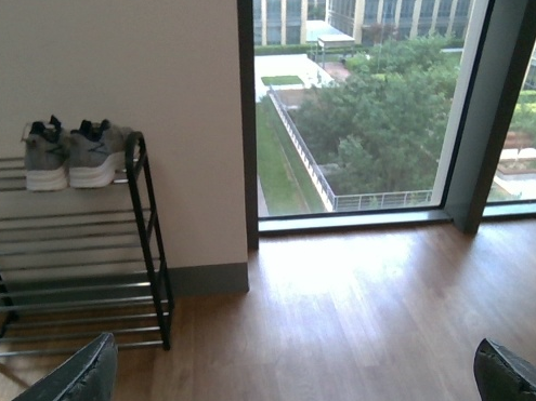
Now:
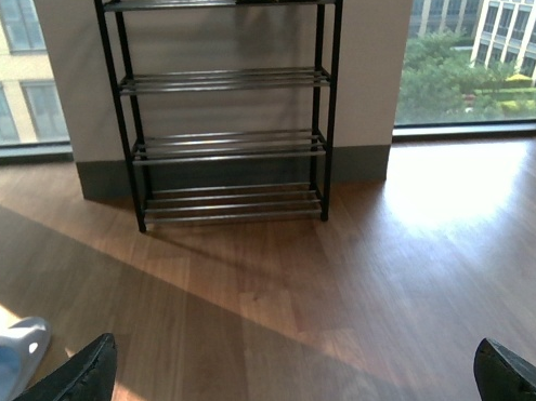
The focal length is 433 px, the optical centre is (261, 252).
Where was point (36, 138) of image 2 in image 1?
hidden
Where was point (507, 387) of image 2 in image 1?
on the gripper
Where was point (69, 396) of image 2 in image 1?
on the gripper
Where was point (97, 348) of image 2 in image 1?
on the gripper
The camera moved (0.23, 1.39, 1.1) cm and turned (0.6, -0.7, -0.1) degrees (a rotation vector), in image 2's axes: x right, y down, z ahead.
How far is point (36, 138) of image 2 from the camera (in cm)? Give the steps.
In image 1: hidden, so can't triangulate
Depth by eye ≈ 150.9 cm
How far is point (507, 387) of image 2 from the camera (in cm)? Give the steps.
In image 1: it moves with the camera, so can't triangulate
Depth by eye ≈ 8.7 cm
